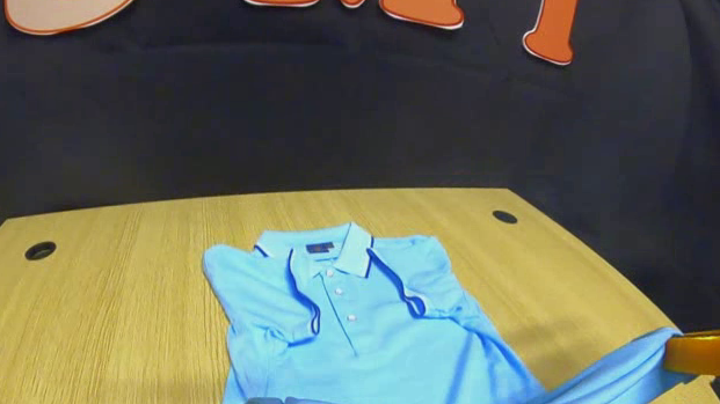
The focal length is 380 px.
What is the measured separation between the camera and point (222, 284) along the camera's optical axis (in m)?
0.406

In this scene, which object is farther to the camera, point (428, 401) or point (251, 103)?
point (251, 103)

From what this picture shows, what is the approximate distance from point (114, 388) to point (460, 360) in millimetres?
355

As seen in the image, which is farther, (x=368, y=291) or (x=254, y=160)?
(x=254, y=160)

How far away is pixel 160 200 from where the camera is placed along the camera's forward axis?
610 millimetres

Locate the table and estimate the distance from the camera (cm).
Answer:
[65,397], 21.7 cm

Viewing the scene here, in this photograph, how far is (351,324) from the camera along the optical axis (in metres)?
0.383

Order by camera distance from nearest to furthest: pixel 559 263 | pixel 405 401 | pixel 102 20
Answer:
pixel 405 401 → pixel 102 20 → pixel 559 263

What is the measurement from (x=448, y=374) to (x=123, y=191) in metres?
0.611

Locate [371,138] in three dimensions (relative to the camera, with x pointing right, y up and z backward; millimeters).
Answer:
(24, 132, -669)

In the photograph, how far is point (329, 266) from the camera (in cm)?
47.8

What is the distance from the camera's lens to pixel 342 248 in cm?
52.9

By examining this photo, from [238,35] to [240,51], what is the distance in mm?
31

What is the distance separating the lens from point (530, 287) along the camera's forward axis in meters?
0.504

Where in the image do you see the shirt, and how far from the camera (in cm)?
[372, 351], 34.9 cm

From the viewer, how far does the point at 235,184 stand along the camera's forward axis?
2.098 feet

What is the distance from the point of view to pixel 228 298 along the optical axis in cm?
38.5

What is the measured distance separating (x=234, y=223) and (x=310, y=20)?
0.399 meters

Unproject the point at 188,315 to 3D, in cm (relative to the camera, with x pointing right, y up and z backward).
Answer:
(-19.0, -14.1, -36.2)
